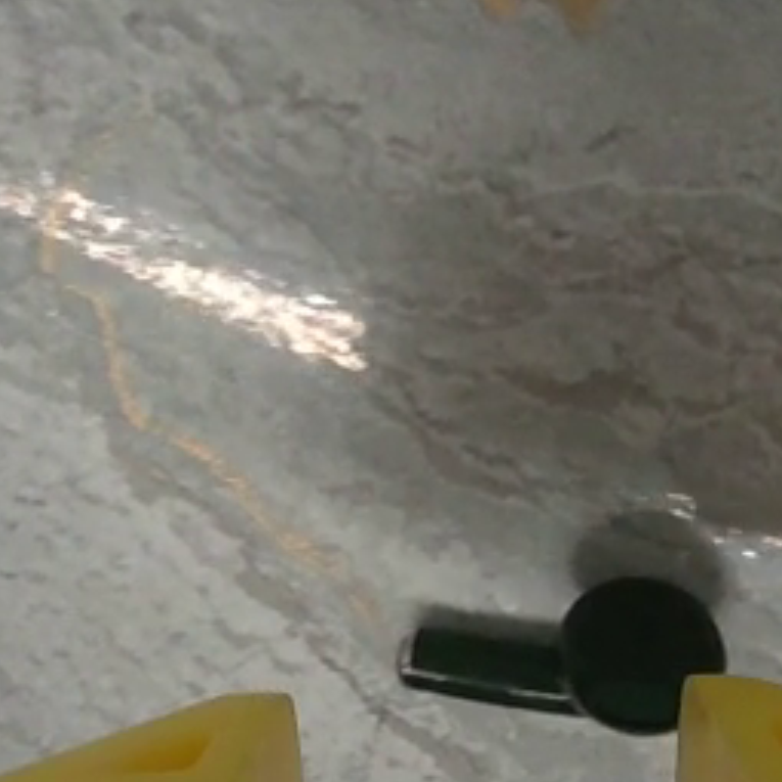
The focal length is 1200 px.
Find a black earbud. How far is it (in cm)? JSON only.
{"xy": [633, 651], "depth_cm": 10.8}
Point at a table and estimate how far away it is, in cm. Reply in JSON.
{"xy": [412, 10], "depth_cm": 10.4}
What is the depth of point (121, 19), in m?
0.11
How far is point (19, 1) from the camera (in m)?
0.11
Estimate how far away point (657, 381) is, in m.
0.11
